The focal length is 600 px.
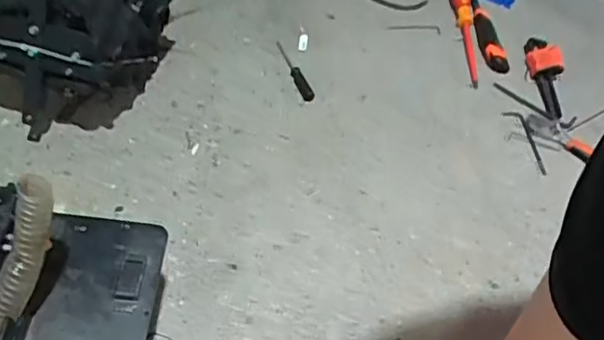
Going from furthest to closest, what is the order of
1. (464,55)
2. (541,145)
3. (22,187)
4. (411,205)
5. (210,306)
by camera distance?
(464,55), (541,145), (411,205), (210,306), (22,187)

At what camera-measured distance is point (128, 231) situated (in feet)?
2.023

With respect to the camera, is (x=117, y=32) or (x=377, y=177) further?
(x=377, y=177)

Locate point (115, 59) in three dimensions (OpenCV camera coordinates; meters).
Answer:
(-0.241, -0.144, 0.771)

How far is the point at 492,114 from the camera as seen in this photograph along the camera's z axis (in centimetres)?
94.5

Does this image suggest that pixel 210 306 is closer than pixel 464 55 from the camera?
Yes

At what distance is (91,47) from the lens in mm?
729

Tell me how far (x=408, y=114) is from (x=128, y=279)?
20.09 inches

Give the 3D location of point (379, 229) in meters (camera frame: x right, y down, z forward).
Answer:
(0.105, 0.080, 0.806)

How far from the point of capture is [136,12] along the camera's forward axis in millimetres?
808

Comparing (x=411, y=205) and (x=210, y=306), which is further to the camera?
(x=411, y=205)

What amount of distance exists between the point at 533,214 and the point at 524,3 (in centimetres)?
49.1

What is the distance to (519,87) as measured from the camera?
102.2 cm

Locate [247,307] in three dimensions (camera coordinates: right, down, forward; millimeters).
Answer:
(-67, 170, 735)

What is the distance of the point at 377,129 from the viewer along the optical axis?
865 millimetres

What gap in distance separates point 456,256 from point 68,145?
1.821 feet

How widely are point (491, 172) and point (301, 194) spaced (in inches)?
11.62

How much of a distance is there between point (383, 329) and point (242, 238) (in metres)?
0.212

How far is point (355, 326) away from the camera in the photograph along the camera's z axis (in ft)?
2.407

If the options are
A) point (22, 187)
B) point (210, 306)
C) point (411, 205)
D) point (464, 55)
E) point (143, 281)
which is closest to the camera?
point (22, 187)

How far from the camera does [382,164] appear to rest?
849 millimetres

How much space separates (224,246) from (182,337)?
0.416ft

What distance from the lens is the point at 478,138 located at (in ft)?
3.020
